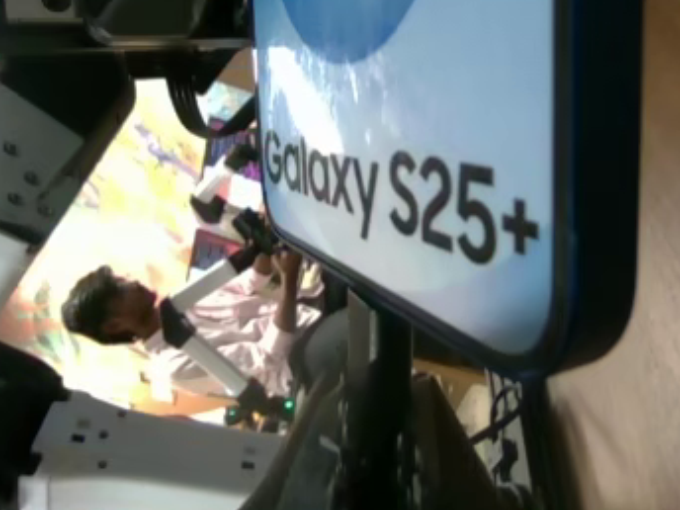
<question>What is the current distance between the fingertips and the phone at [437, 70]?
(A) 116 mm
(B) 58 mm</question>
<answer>(B)</answer>
